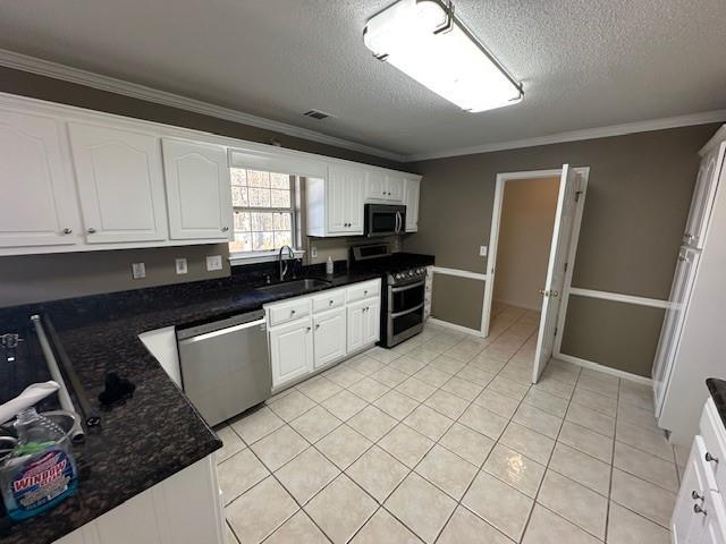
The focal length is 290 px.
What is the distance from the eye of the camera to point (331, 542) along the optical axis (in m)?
1.45

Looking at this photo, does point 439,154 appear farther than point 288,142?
Yes

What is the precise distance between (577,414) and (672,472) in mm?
597

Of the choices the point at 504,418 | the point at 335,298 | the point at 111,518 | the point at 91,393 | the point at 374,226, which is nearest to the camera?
the point at 111,518

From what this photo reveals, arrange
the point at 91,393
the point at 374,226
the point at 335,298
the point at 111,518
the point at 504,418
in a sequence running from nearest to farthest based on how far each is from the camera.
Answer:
1. the point at 111,518
2. the point at 91,393
3. the point at 504,418
4. the point at 335,298
5. the point at 374,226

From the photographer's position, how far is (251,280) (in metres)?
2.84

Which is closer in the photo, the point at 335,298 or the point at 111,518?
the point at 111,518

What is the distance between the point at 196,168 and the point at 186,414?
5.83ft

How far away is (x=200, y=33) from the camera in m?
1.46

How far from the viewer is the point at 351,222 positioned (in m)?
3.38

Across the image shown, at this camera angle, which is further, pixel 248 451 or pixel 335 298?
pixel 335 298

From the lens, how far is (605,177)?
291 cm

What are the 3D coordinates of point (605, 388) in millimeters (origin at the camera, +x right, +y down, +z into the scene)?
(2355, 1130, 2822)

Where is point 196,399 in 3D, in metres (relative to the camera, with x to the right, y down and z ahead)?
(-1.15, 0.88, 2.01)

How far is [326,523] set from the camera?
1.54 m

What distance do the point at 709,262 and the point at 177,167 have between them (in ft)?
11.9

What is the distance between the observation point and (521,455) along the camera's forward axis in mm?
2012

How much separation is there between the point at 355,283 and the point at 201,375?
161 centimetres

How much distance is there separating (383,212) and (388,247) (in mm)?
699

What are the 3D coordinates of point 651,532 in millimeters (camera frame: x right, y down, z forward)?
(1518, 1369, 1526)

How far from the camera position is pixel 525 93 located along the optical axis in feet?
6.84

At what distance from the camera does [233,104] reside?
93.4 inches

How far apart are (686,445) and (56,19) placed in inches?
179
